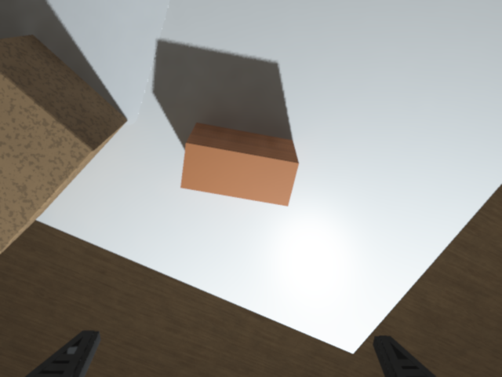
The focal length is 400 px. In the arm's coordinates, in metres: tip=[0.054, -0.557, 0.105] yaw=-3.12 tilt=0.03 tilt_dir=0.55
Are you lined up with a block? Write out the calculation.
Block: at (239, 164)
Going straight down, the gripper lands at: (248, 159)
Error right in the image ≈ -0.006 m
Error up in the image ≈ -0.005 m
Image right, in the arm's axes = (cos(yaw), sin(yaw)) = (cos(-3.12), sin(-3.12)) = (-1.000, -0.022)
Image up, in the arm's axes = (-sin(yaw), cos(yaw)) = (0.022, -1.000)
Move = error right × image right + error up × image up = -0.006 × (-1.000, -0.022) + (-0.005) × (0.022, -1.000) = (0.006, 0.005) m
Target = tip + move = (0.054, -0.557) + (0.006, 0.005) = (0.060, -0.552) m
Length of the move = √(0.006² + 0.005²) = 0.008 m
Lined up (within 0.02 m)? 0.008 < 0.02, so yes
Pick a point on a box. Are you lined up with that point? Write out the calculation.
Box: at (44, 130)
Going straight down, the gripper lands at: (248, 159)
Error right in the image ≈ -0.135 m
Error up in the image ≈ 0.024 m
Image right, in the arm's axes = (cos(yaw), sin(yaw)) = (cos(-3.12), sin(-3.12)) = (-1.000, -0.022)
Image up, in the arm's axes = (-sin(yaw), cos(yaw)) = (0.022, -1.000)
Move = error right × image right + error up × image up = -0.135 × (-1.000, -0.022) + 0.024 × (0.022, -1.000) = (0.136, -0.021) m
Target = tip + move = (0.054, -0.557) + (0.136, -0.021) = (0.190, -0.578) m
Length of the move = √(0.136² + (-0.021)²) = 0.138 m
Lined up (within 0.02 m)? 0.138 ≥ 0.02, so no
